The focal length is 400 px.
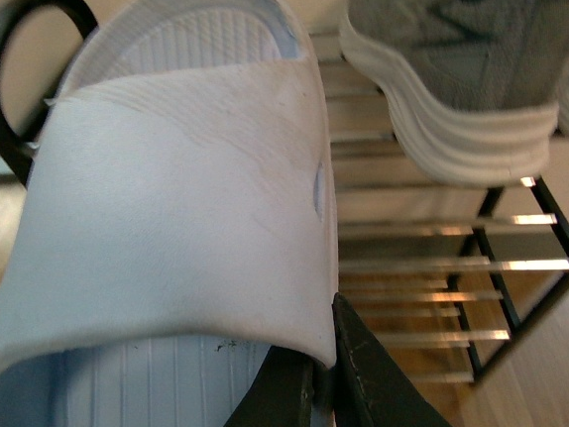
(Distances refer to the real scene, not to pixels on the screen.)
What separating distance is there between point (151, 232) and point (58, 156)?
0.033 m

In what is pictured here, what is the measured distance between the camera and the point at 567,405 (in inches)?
22.84

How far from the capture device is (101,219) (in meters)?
0.076

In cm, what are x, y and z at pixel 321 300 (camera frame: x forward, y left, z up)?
(8.1, -0.8, -1.8)

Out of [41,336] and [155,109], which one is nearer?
[41,336]

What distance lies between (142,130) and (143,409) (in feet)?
0.249

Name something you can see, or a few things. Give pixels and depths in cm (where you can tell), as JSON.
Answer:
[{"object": "pale blue slipper", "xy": [170, 223], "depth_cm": 7.4}, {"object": "rack", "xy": [437, 263]}]

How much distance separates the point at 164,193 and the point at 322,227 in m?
0.035

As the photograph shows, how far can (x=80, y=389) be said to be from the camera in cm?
10.7

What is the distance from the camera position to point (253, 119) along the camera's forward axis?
9.0 centimetres

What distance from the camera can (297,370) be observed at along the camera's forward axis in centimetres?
6.8

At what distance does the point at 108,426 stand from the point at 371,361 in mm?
78

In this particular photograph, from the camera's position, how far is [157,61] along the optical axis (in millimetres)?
130

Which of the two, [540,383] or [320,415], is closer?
[320,415]

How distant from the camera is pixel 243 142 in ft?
0.282

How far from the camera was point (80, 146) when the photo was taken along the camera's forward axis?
0.087m

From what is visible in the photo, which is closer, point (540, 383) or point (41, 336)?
point (41, 336)

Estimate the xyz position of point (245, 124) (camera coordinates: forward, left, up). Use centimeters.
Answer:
(8.8, 0.9, 2.0)
